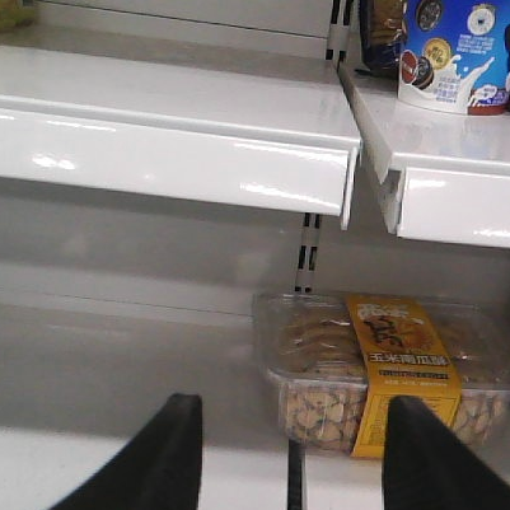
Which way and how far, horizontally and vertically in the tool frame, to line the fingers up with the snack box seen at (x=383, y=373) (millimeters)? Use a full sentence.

Aligning the claw with the snack box seen at (x=383, y=373) in the gripper frame takes 68 millimeters to the right and 168 millimeters down.

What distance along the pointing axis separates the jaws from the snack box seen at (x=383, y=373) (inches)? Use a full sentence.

Depth-wise, along the approach, the snack box seen at (x=383, y=373) lies in front of the fingers by 13.0 inches.

